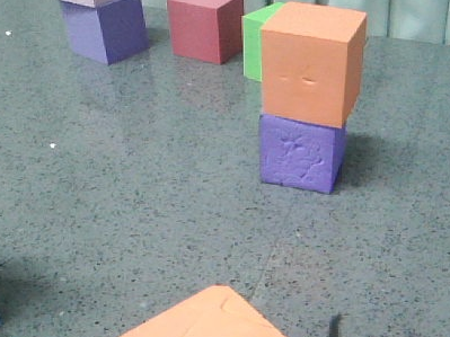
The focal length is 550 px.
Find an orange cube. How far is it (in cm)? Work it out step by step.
Pixel: (312, 43)
Endpoints: (262, 59), (361, 69)
Apparent size = sqrt((361 - 262)^2 + (69 - 59)^2) = 100 px
Physical size: about 7.2 cm
Distance = focal length * physical size / apparent size = 550 * 7.2 / 100 = 39.6 cm
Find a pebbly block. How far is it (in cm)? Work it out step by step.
Pixel: (302, 153)
Endpoints: (261, 148), (341, 160)
Apparent size = sqrt((341 - 261)^2 + (160 - 148)^2) = 81 px
Physical size: about 6.3 cm
Distance = focal length * physical size / apparent size = 550 * 6.3 / 81 = 42.8 cm
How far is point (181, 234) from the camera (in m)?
0.396
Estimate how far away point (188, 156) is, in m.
0.474
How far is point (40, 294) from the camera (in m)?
0.348
